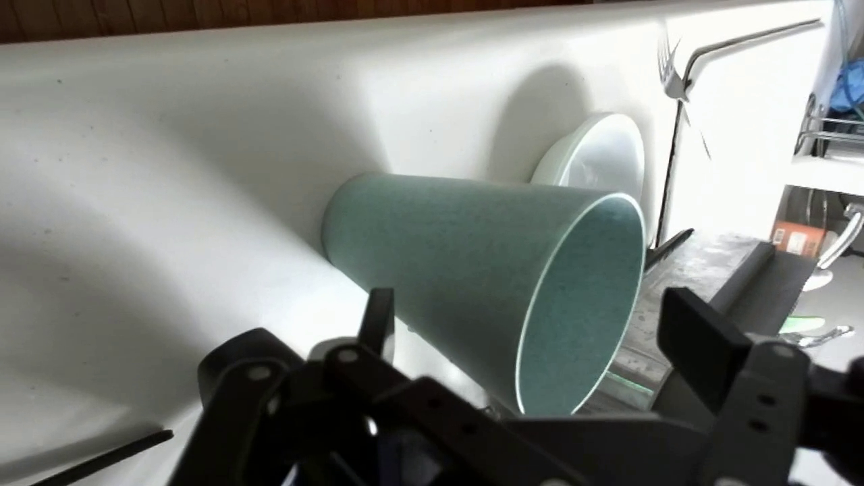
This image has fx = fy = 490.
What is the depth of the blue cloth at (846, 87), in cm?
111.8
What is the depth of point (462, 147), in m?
0.295
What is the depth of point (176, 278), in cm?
19.8
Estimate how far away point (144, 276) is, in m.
0.189
